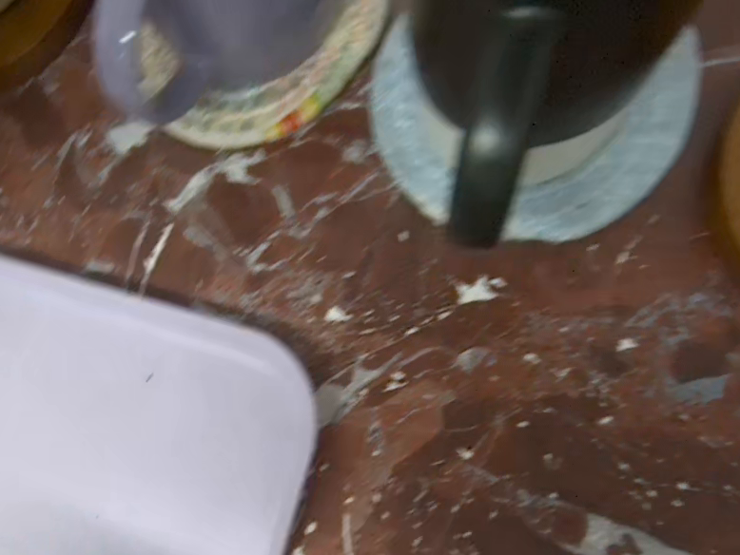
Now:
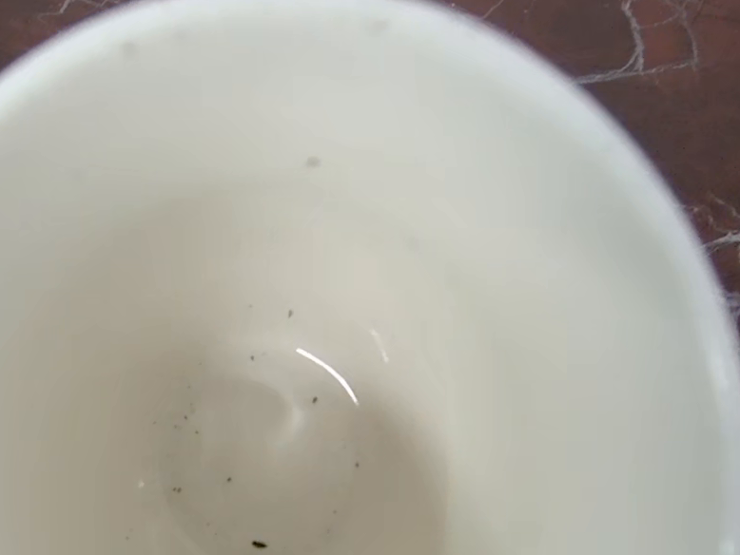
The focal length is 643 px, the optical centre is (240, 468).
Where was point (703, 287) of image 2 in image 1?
out of view
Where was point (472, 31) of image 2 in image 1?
out of view
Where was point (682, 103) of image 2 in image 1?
out of view
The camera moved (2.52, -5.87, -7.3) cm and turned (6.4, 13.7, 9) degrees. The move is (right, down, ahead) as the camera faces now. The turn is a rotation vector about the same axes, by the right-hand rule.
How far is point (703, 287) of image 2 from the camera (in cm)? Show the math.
Match in image 1: out of view, so can't triangulate
Depth by eye ≈ 5.4 cm
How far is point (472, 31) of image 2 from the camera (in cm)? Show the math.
Match in image 1: out of view, so can't triangulate
Depth by eye ≈ 5.3 cm
